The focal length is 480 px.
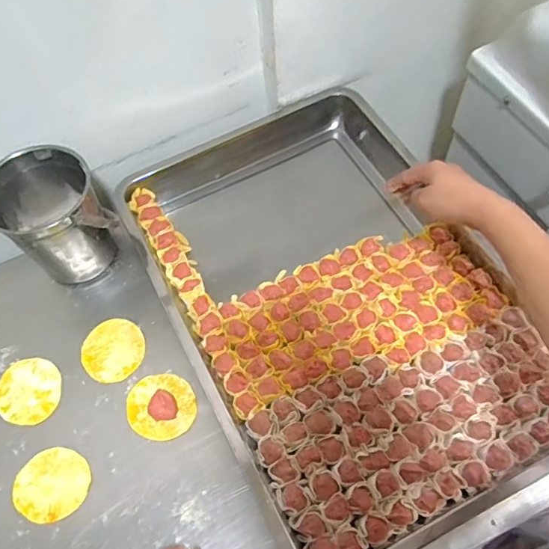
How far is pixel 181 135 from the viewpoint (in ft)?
2.453

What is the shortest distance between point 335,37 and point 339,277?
1.138 ft

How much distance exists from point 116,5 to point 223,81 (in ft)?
0.535

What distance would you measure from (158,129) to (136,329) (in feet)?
0.972

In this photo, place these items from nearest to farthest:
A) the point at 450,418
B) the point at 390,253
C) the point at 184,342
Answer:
1. the point at 450,418
2. the point at 184,342
3. the point at 390,253

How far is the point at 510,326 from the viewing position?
555 mm

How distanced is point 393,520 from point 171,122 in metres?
0.600

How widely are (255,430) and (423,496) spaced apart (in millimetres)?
188

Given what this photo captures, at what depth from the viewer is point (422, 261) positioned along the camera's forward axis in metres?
0.619

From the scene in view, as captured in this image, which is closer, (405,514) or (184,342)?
(405,514)

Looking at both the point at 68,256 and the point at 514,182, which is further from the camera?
the point at 514,182

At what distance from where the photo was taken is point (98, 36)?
61.8 centimetres

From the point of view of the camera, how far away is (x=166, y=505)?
0.506 metres

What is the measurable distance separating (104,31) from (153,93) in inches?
3.72

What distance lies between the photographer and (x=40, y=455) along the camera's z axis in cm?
53.9

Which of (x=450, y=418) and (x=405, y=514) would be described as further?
(x=450, y=418)

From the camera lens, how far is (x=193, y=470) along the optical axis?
1.726 feet

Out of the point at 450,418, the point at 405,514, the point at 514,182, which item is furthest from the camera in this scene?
the point at 514,182

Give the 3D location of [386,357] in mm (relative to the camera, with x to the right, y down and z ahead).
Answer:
(130, 98, 551)

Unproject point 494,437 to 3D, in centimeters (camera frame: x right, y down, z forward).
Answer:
(23.3, 17.4, 49.3)

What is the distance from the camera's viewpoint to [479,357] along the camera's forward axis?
21.35 inches

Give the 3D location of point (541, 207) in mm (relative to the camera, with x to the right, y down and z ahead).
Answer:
(387, -92, 724)

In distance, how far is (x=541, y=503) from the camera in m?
0.485
